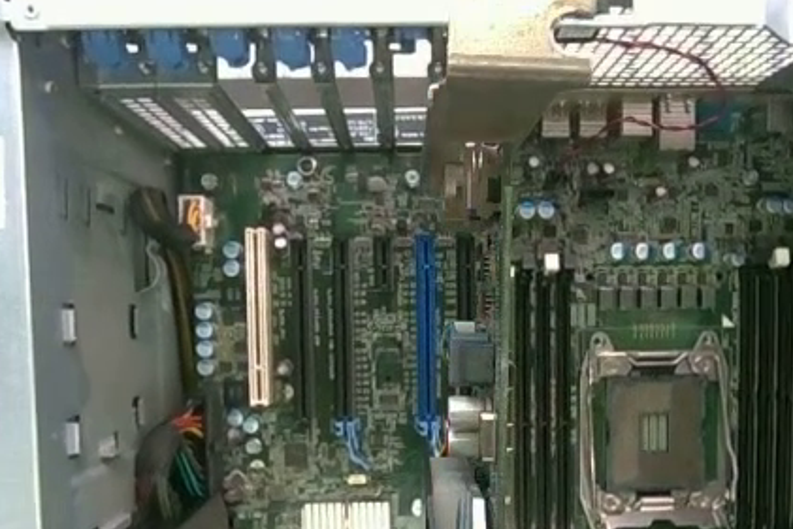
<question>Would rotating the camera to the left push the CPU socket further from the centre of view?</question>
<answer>yes</answer>
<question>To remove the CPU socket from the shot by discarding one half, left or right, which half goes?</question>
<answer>right</answer>
